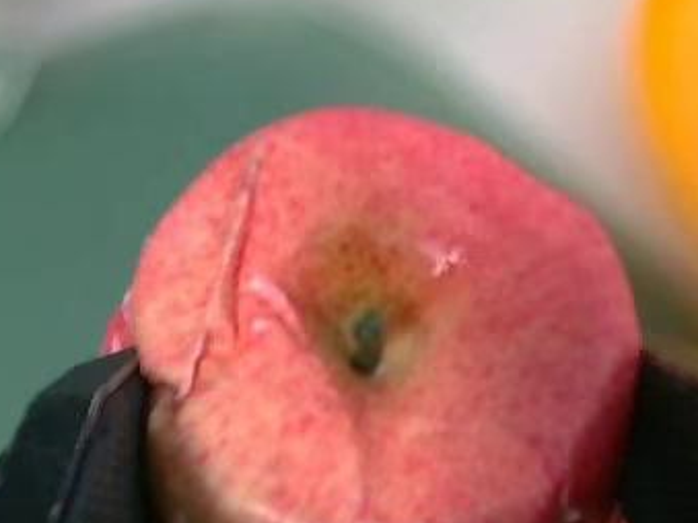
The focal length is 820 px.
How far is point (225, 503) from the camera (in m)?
0.078
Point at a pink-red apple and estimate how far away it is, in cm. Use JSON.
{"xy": [379, 330], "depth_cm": 8.8}
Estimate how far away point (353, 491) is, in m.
0.076
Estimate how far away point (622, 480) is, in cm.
8.7
